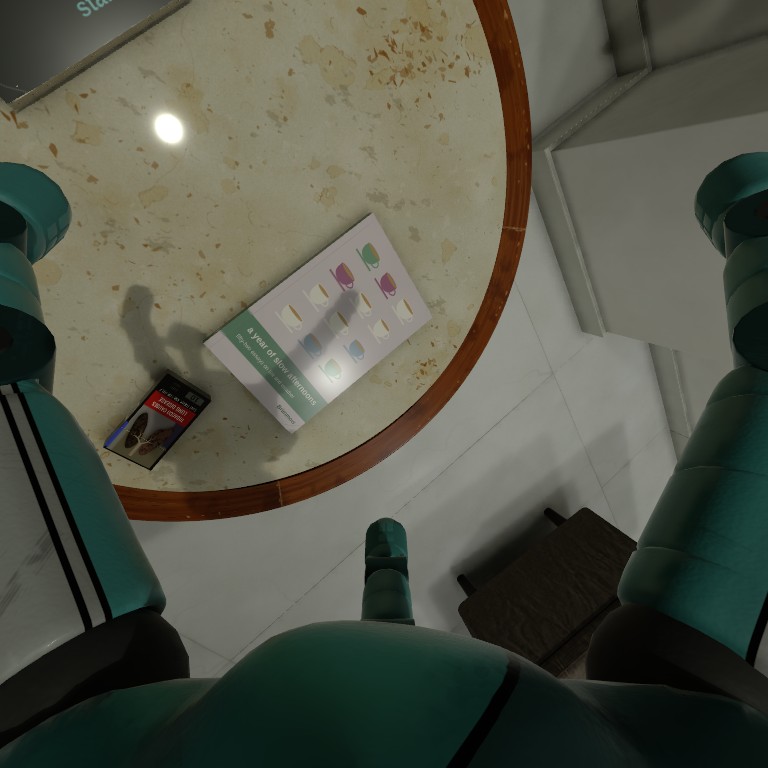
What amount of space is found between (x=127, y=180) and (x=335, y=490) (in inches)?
34.03

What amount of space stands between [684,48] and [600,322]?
60.1 cm

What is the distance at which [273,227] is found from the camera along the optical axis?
15.28 inches

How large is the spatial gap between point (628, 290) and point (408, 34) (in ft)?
2.785

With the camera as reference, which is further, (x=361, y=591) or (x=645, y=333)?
(x=361, y=591)

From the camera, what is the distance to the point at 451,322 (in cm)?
50.3

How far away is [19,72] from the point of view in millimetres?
279

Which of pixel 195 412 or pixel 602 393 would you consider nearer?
pixel 195 412

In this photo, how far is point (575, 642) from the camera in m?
1.061

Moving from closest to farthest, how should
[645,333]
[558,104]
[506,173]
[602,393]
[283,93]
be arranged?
[283,93] < [506,173] < [558,104] < [645,333] < [602,393]

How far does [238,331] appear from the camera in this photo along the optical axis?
39.6cm

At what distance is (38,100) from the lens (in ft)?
0.978

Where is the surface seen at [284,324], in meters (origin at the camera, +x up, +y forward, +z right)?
(0.058, 0.411, -0.097)

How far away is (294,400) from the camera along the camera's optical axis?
442mm

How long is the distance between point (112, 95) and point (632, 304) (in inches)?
42.53

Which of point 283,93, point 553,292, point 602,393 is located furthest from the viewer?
point 602,393

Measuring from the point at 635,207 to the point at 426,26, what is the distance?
653 mm

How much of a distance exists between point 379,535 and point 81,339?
0.322 meters

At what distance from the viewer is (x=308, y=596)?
1157mm

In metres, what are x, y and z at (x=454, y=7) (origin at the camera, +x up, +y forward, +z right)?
(0.347, 0.390, 0.065)

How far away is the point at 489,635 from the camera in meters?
1.152

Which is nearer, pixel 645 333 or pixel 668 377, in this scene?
pixel 645 333

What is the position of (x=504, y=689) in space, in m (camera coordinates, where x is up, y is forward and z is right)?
(-0.019, 0.027, 0.008)
